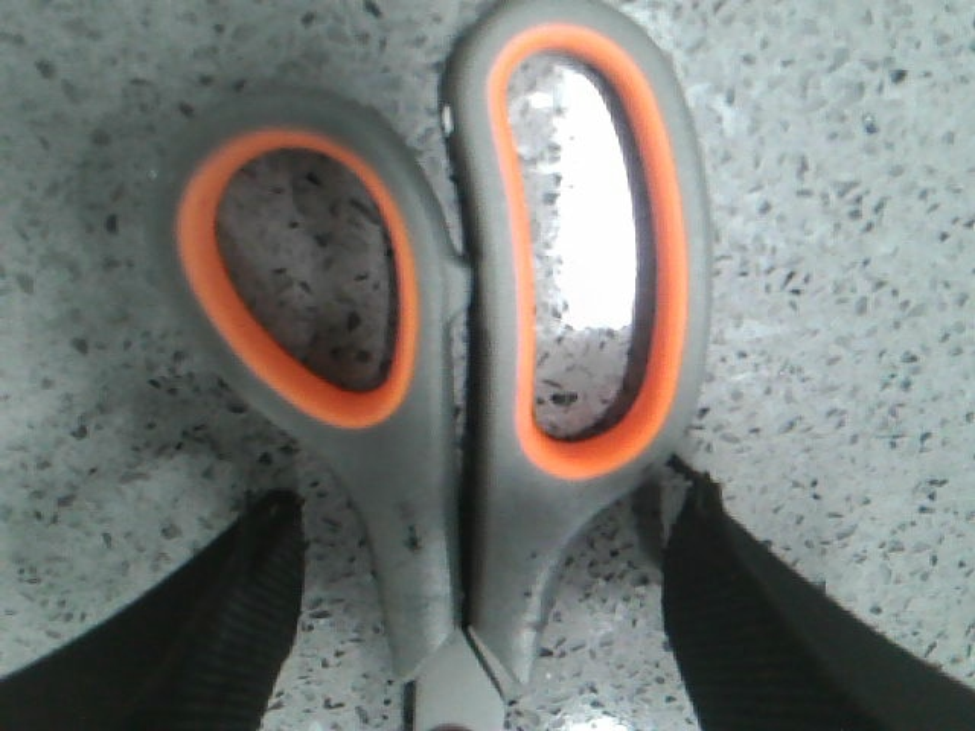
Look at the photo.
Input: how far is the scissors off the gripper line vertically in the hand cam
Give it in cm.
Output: In the gripper frame, the vertical correction needed to align with the scissors is 0.6 cm down.
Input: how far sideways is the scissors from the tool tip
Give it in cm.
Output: Centering the tool tip on the scissors calls for a sideways translation of 0.3 cm to the left.
